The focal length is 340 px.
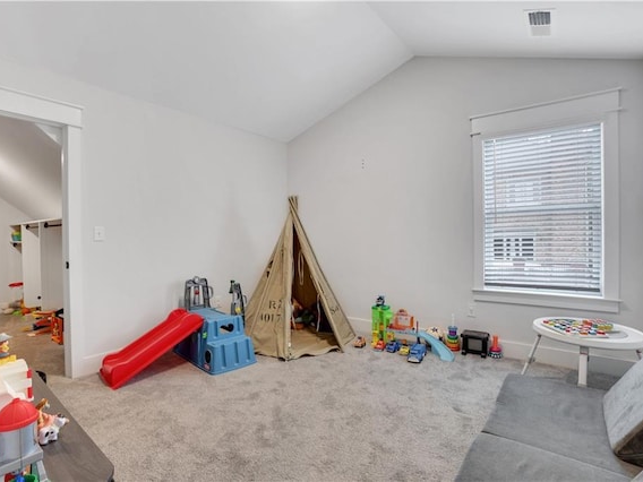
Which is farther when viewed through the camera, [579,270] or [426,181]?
[426,181]

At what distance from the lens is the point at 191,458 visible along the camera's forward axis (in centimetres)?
170

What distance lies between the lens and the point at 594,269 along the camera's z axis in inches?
110

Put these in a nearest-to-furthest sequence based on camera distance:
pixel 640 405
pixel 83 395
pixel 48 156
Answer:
pixel 640 405
pixel 83 395
pixel 48 156

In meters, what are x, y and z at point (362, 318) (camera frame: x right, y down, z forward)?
(0.47, 0.89, 3.94)

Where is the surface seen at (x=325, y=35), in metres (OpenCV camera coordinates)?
(0.03, -1.77, 2.95)

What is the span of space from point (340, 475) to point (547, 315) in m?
2.31

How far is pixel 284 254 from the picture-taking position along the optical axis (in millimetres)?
3480

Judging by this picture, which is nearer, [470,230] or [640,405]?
[640,405]

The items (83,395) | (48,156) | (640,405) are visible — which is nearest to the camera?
(640,405)

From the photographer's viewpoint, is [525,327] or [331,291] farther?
[331,291]

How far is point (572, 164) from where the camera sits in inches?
112

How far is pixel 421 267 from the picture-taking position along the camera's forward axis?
3.54m

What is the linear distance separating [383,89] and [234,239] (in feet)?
7.62

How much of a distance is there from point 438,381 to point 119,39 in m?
3.44

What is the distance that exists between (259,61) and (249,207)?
1569 mm

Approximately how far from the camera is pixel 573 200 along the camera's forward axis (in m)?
2.85

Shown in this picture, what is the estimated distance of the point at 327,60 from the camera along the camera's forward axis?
324 centimetres

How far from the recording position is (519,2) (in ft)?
7.11

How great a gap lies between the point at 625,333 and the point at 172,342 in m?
3.18

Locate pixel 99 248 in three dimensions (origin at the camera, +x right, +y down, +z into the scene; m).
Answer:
(-1.82, 0.06, 2.77)

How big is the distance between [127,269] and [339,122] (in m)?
2.74

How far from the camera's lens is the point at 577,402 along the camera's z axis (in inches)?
67.6
